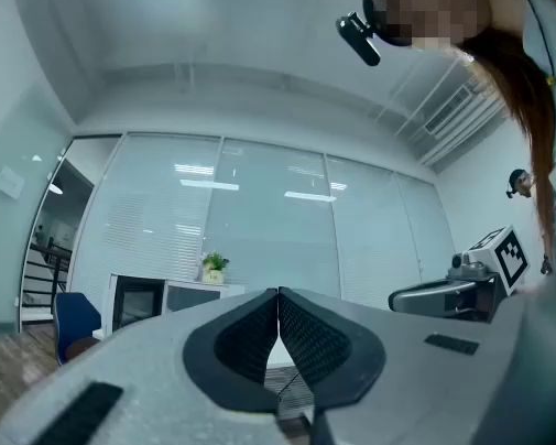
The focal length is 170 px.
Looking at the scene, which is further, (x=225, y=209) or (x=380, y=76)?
(x=380, y=76)

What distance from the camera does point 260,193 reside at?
4.478 feet

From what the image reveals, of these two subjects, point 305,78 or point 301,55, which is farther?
point 305,78

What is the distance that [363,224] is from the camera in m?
1.52

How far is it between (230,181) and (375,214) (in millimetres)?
1477

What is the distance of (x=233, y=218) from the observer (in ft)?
4.08

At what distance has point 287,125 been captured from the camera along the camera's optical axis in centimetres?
171.1

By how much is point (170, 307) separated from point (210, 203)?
786mm

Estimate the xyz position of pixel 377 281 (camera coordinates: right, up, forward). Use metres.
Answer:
(0.889, -0.544, 1.353)

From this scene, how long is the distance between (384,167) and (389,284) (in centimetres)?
144.1

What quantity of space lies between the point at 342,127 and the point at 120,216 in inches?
104.64

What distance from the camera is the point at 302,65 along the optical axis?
1.49 m

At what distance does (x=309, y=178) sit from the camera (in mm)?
1539

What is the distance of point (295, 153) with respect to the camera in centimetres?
161.1

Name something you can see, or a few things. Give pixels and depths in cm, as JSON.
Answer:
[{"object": "microwave", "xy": [151, 301], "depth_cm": 62.2}]

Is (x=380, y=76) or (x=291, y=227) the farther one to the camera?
(x=380, y=76)

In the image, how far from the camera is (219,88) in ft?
5.53

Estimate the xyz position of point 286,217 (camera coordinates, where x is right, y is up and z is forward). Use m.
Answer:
(0.073, 0.040, 1.350)
